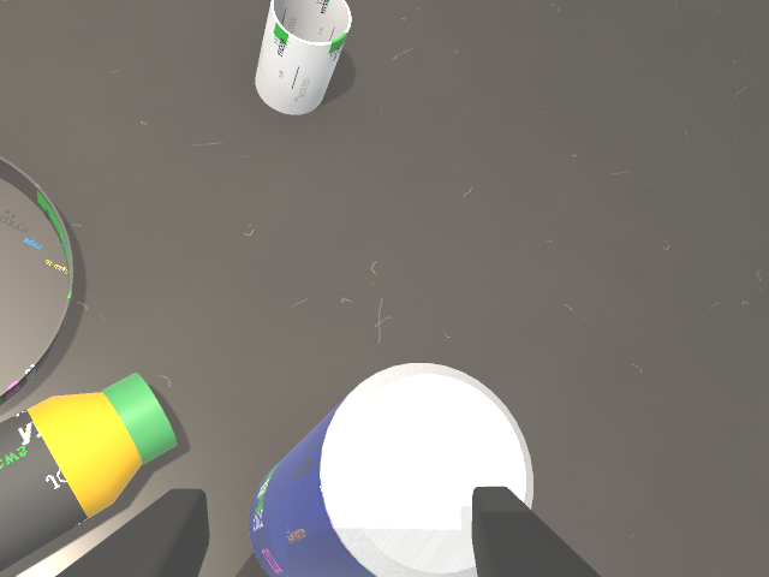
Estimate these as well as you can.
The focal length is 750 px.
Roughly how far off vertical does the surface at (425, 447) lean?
90°

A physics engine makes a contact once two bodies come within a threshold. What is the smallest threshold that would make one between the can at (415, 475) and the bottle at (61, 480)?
3 cm

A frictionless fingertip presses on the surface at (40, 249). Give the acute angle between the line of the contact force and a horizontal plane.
90°

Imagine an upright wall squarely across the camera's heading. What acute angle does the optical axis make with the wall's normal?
62°

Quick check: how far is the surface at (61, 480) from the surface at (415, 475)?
13 cm

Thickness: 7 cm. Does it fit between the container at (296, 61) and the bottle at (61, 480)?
yes

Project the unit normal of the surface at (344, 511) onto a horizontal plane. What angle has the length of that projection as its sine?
44°

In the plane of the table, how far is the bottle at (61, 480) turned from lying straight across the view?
35°

